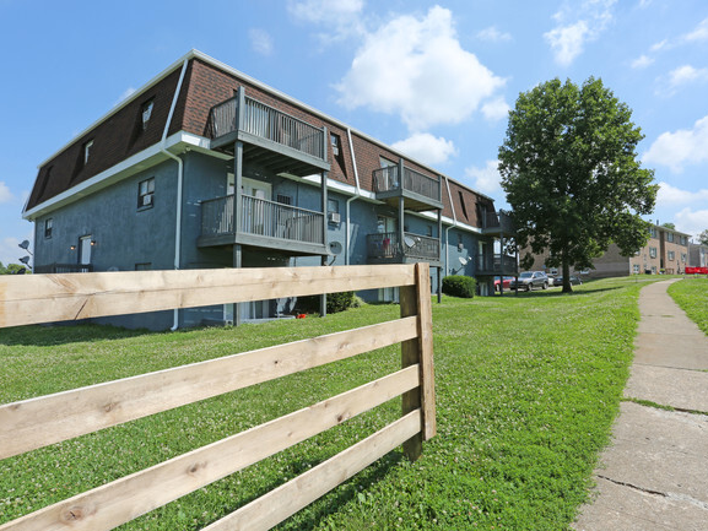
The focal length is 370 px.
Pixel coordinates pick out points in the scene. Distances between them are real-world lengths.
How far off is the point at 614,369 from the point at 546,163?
24.3 metres

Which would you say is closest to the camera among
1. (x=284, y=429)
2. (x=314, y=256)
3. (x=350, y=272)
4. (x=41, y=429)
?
(x=41, y=429)

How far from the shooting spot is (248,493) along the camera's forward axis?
256 centimetres

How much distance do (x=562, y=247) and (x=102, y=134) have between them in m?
26.5

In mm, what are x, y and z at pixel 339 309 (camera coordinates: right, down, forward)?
(-537, 1617, 13755)

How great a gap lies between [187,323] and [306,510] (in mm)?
9948

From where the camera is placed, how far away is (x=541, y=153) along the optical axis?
1025 inches

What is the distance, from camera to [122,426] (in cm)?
396

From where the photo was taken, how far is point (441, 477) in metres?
2.61

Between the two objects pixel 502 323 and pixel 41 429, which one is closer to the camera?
pixel 41 429

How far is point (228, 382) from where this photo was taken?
1726 millimetres

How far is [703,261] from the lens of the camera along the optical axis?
67.8 metres

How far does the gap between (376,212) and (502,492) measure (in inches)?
634

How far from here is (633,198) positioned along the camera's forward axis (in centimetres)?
2447

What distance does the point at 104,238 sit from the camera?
576 inches

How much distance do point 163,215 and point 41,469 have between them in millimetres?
10022

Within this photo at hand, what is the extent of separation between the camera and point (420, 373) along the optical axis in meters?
2.91

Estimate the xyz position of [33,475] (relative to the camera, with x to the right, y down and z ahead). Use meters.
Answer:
(-2.49, 1.63, 2.94)

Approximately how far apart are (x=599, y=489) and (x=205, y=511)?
254cm

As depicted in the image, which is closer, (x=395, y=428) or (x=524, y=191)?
(x=395, y=428)

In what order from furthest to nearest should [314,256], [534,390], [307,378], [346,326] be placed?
[314,256]
[346,326]
[307,378]
[534,390]

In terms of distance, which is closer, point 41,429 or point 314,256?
point 41,429

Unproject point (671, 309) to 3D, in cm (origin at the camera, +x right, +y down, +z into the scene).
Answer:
(795, 110, 932)
